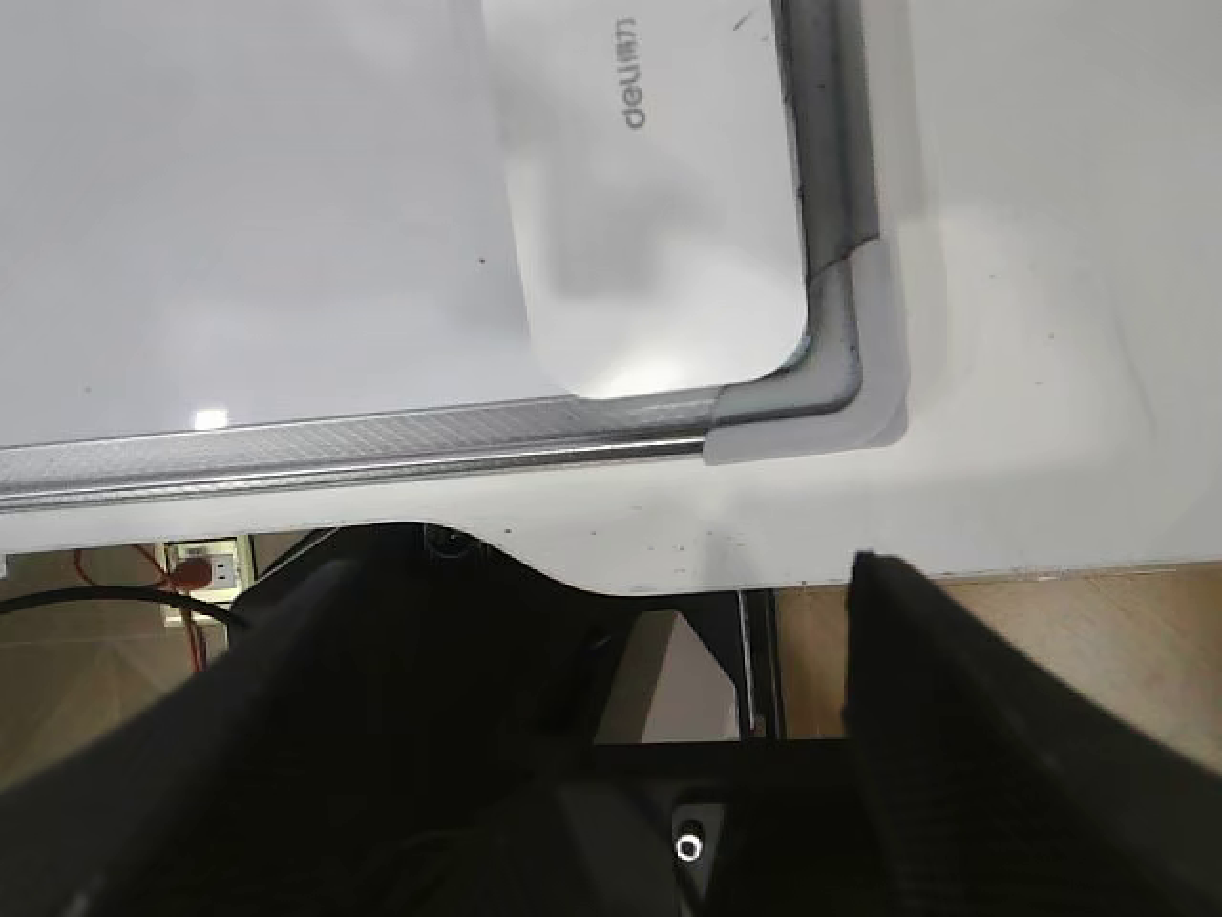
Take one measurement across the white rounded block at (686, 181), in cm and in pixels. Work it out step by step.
True size ≈ 6.1 cm
Edge pixels: (510, 205), (794, 167)
Size in pixels = sqrt((794 - 510)^2 + (205 - 167)^2) = 287 px
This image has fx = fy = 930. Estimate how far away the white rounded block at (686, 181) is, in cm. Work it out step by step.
Depth = focal length * true size / size in pixels = 930 * 6.1 / 287 = 19.8 cm
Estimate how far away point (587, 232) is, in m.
0.203
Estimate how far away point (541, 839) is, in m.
0.278
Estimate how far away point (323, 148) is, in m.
0.245
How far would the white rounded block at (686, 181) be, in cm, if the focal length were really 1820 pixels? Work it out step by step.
Depth = focal length * true size / size in pixels = 1820 * 6.1 / 287 = 38.7 cm
